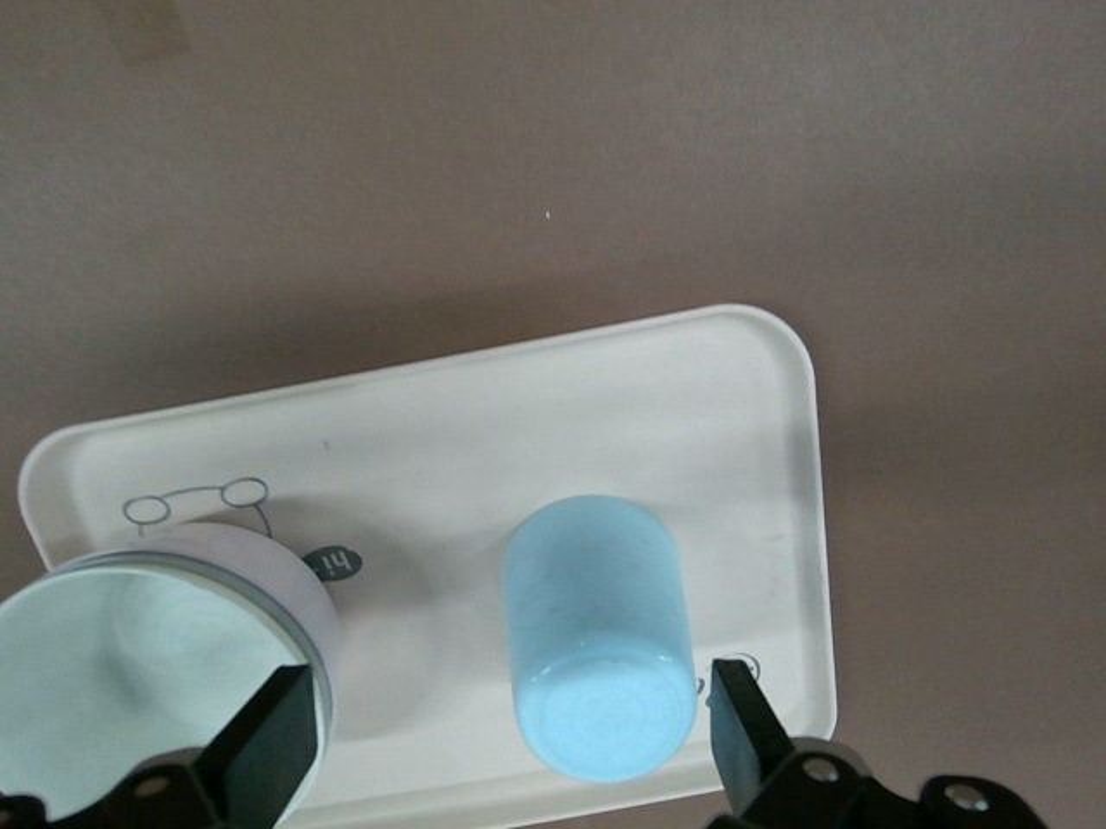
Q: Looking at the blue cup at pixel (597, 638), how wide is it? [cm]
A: 6 cm
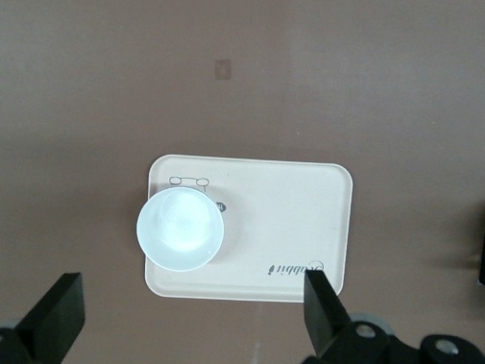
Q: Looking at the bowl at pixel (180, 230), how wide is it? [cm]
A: 12 cm
